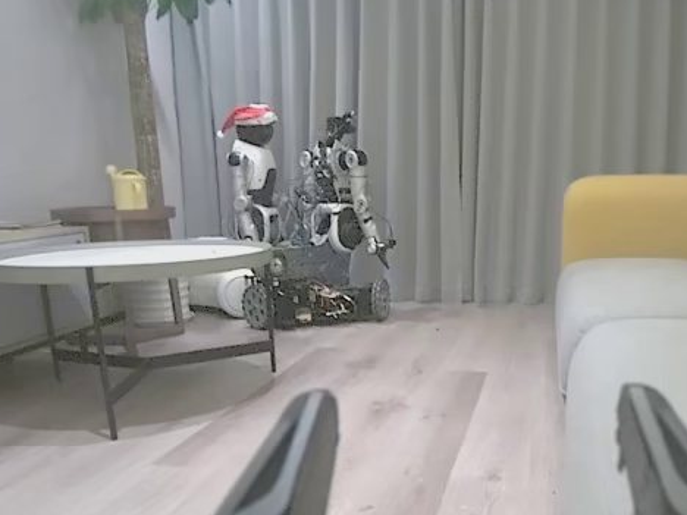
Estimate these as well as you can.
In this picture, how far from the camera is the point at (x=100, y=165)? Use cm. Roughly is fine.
360

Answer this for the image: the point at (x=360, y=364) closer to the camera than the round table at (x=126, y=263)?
Nope.

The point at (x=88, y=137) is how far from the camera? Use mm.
3529

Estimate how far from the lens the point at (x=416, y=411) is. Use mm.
2089

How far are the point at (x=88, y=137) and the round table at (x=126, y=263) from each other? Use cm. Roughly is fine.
166

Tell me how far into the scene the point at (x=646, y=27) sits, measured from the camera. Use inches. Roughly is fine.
139

